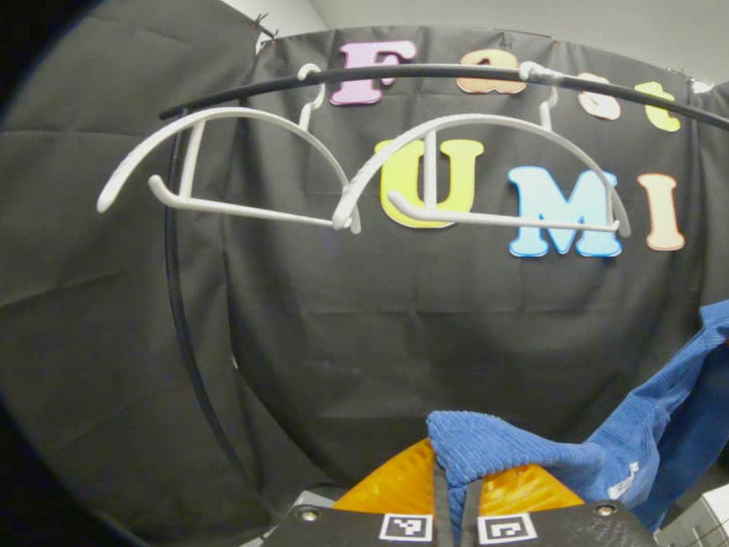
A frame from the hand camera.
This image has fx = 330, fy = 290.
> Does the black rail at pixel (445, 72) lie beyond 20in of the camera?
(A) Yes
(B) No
B
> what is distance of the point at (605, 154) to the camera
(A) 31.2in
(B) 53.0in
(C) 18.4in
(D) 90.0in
A
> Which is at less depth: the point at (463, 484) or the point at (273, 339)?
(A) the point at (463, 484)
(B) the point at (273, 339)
A
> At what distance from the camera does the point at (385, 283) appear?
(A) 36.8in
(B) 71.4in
A
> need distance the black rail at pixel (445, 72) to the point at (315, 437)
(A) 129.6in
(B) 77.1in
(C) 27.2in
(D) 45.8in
D
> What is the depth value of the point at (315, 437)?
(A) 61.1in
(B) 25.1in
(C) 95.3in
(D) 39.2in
D
